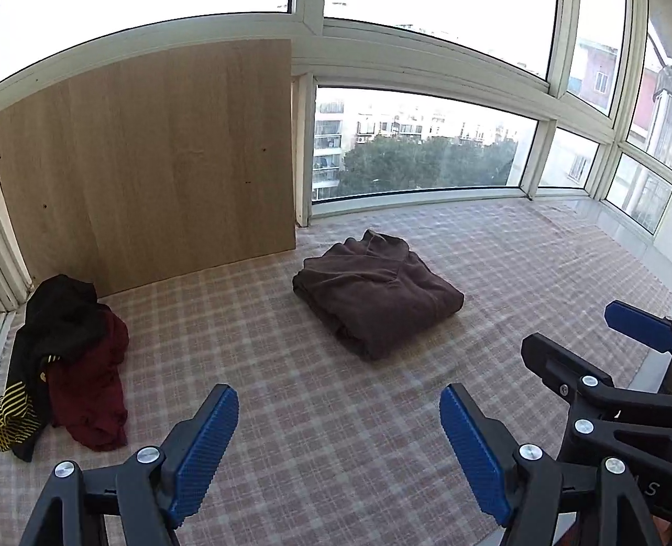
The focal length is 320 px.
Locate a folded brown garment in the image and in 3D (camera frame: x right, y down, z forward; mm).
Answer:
(378, 294), at (67, 33, 497)

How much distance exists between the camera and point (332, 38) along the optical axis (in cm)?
50.0

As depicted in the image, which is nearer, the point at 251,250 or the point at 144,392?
the point at 144,392

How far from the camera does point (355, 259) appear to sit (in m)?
0.57

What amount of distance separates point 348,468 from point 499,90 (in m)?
0.95

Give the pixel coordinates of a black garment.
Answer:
[59, 320]

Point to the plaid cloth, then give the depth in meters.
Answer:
[292,417], 0.403 meters

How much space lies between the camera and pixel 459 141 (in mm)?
837

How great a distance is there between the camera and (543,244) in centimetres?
79.4

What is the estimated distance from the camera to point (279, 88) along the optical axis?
46.8cm

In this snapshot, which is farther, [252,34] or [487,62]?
[487,62]

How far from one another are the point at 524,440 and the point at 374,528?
237 millimetres

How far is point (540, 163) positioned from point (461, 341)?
2.917 ft

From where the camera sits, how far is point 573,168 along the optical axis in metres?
1.16

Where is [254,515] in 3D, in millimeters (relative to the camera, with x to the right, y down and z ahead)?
(-100, 288, 297)

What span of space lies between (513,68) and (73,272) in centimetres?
119.2

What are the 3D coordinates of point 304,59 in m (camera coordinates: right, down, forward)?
(-0.060, -0.404, 0.509)

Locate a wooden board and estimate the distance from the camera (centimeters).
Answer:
(151,165), 42.8 centimeters

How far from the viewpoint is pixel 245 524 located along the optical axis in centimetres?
28.6

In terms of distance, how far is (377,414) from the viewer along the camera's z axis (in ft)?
1.31

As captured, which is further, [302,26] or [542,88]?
[542,88]
